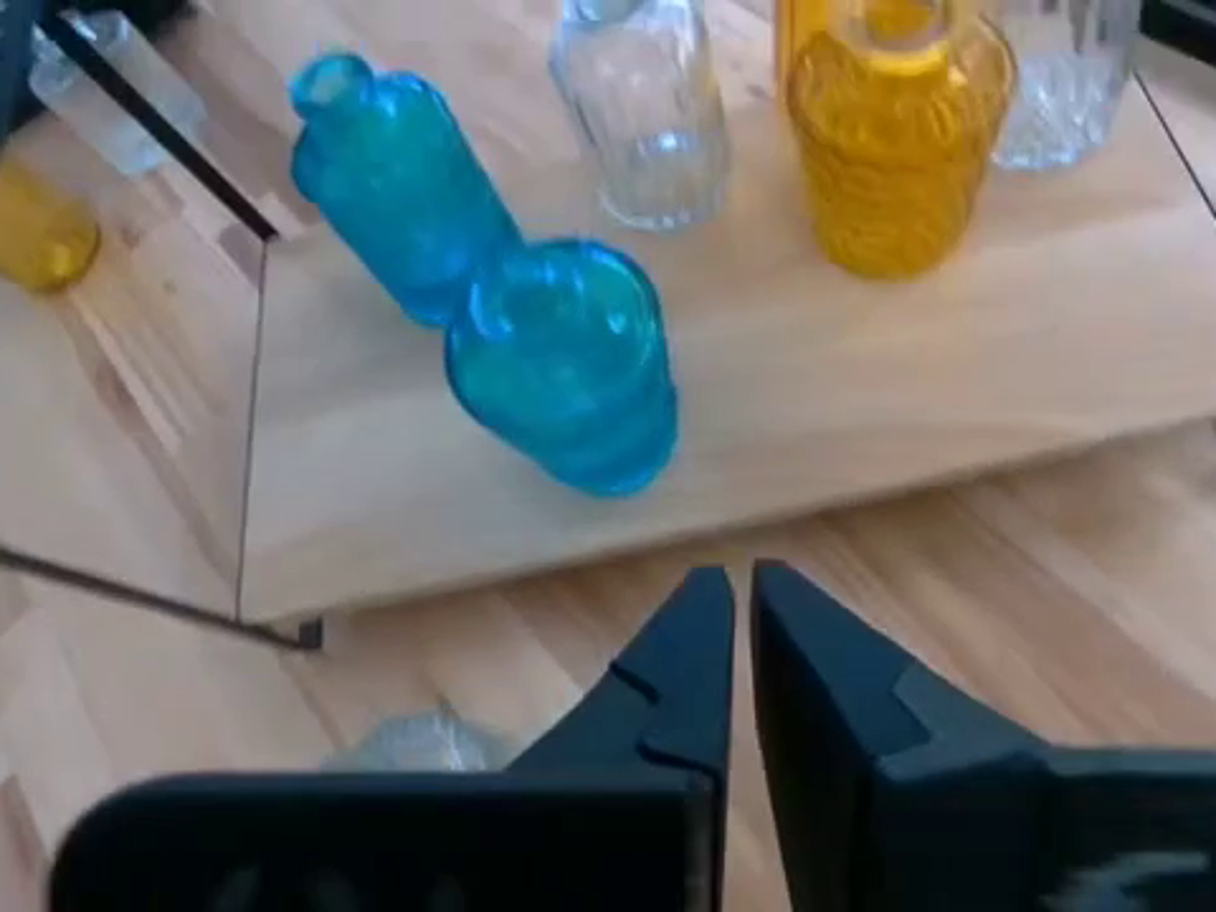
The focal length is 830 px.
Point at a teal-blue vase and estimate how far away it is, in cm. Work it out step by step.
Location: (393, 178)
Edge pixels: (335, 230), (458, 124)
Size in the image = √((458 - 335)² + (230 - 124)²) = 162 px
True size ≈ 6.0 cm
Distance from the camera = focal length × true size / size in the image = 830 × 6.0 / 162 = 30.7 cm
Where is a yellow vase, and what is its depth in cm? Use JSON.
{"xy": [900, 87], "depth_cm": 24.7}
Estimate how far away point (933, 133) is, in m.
0.253
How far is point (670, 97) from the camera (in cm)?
29.7
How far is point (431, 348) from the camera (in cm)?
36.2
